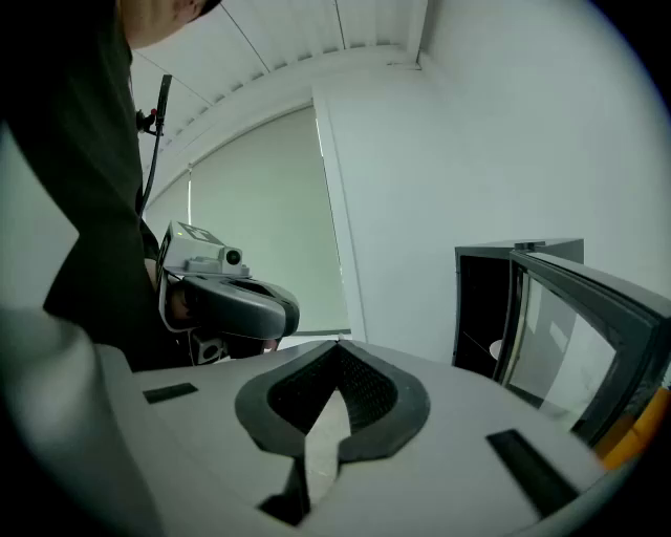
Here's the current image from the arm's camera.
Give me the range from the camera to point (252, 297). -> 9.6 centimeters
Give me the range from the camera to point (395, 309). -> 99.3 centimeters
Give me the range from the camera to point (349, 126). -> 93.0 centimeters
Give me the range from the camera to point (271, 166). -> 120.6 centimeters
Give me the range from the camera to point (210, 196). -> 142.9 centimeters
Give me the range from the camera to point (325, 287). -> 122.0 centimeters
